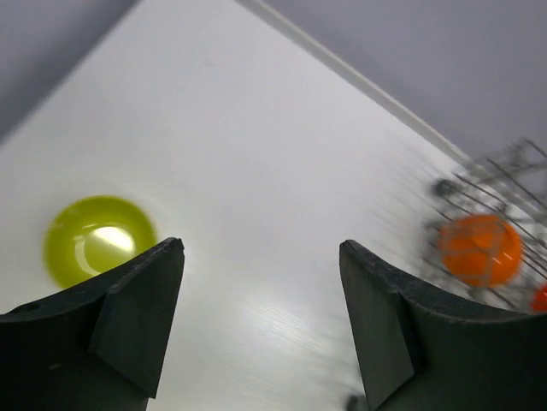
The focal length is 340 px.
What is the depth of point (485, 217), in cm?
48.1
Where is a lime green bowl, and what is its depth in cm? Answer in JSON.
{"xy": [101, 231], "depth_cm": 39.7}
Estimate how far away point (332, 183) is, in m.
0.527
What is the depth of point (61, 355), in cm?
6.4
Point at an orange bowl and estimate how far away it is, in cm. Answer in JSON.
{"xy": [479, 244], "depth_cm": 46.1}
